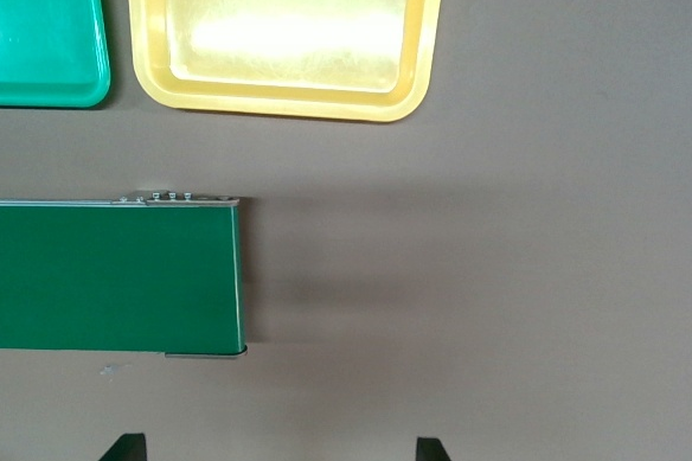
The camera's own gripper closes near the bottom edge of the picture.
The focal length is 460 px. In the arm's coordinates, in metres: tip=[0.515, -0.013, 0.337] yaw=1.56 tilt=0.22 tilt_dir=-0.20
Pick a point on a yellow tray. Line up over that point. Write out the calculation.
Yellow tray: at (348, 57)
Going straight down, the gripper lands at: (315, 233)
Offset right in the image ≈ 0.033 m
Offset up in the image ≈ 0.168 m
Image right, in the arm's axes = (cos(yaw), sin(yaw)) = (cos(1.56), sin(1.56)) = (0.011, 1.000)
Image up, in the arm's axes = (-sin(yaw), cos(yaw)) = (-1.000, 0.011)
Move = offset right * image right + offset up * image up = 0.033 * (0.011, 1.000) + 0.168 * (-1.000, 0.011) = (-0.168, 0.035) m
Target = tip + move = (0.515, -0.013) + (-0.168, 0.035) = (0.347, 0.022) m
Length of the move = sqrt((-0.168)^2 + 0.035^2) = 0.172 m
Lined up to begin with (within 0.02 m)? 0.172 >= 0.02, so no
